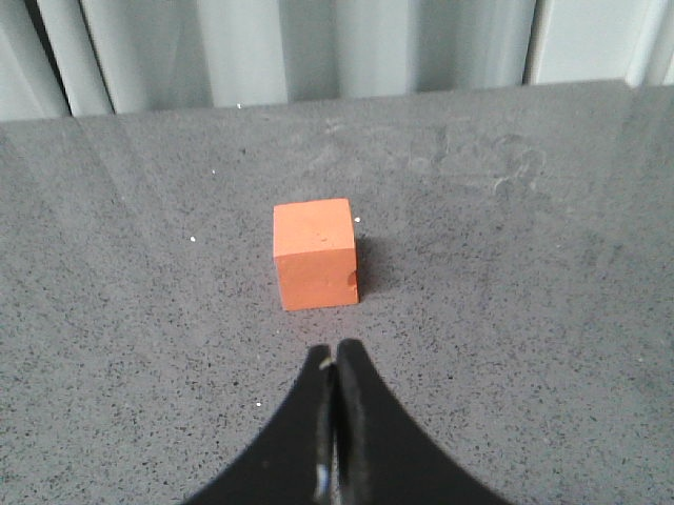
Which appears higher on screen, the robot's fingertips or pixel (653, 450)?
The robot's fingertips are higher in the shot.
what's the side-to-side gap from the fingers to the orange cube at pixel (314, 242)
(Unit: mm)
The lateral move that lines the hand up with the orange cube at pixel (314, 242) is 19 mm to the left.
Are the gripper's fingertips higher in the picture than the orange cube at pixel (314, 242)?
No.
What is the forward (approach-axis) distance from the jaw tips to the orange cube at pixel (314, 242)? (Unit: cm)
In the gripper's forward direction, the gap from the tips to the orange cube at pixel (314, 242) measures 25.3 cm.
